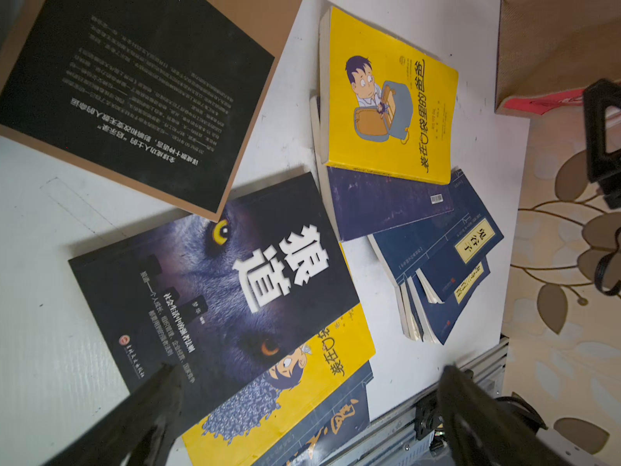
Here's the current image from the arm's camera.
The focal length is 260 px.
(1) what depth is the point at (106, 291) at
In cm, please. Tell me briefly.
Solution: 18.7 centimetres or so.
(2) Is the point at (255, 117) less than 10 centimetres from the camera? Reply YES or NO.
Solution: NO
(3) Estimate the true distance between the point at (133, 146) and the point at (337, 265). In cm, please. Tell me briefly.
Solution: Somewhere around 20.5 centimetres.
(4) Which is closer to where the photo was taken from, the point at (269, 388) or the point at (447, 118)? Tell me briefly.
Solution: Pretty sure it's the point at (269, 388).
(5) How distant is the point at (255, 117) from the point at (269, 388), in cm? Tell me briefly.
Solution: Roughly 23.9 centimetres.
